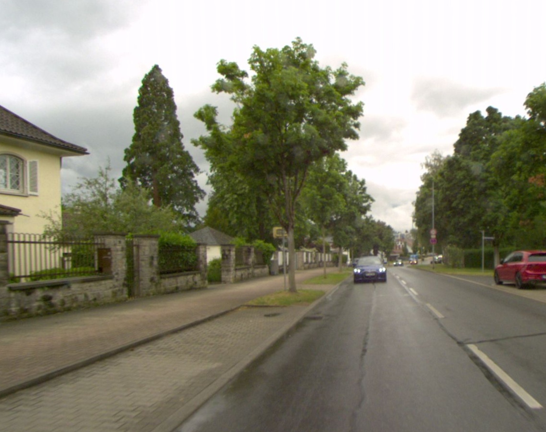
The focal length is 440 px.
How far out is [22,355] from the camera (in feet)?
24.5

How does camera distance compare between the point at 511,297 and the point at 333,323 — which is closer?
the point at 333,323

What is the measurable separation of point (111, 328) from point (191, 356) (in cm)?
298

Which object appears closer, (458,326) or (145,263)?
(458,326)

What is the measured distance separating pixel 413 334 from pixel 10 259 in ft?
27.8

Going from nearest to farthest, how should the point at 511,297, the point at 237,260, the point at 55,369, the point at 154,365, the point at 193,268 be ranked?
1. the point at 55,369
2. the point at 154,365
3. the point at 511,297
4. the point at 193,268
5. the point at 237,260

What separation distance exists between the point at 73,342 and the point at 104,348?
35.4 inches

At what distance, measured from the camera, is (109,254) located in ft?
44.3

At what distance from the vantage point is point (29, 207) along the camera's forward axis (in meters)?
21.5

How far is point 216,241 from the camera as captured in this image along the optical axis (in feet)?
144

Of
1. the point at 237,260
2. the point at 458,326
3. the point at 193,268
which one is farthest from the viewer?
the point at 237,260

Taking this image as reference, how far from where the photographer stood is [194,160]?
5775 centimetres

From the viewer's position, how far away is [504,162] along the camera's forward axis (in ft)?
59.1

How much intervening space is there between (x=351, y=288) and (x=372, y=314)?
27.9 ft

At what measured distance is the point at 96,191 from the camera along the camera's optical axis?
59.7 feet

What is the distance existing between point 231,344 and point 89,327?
10.9ft

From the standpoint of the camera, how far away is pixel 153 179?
194ft

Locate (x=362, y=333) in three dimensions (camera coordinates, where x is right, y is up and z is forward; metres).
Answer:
(1.90, -2.45, 8.83)

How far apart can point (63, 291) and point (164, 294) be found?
193 inches

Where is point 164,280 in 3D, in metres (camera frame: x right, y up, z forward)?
(-3.56, -2.30, 16.31)

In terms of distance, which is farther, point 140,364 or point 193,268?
point 193,268

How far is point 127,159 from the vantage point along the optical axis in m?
58.1

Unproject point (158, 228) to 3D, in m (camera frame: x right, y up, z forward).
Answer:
(-4.09, -0.56, 17.99)
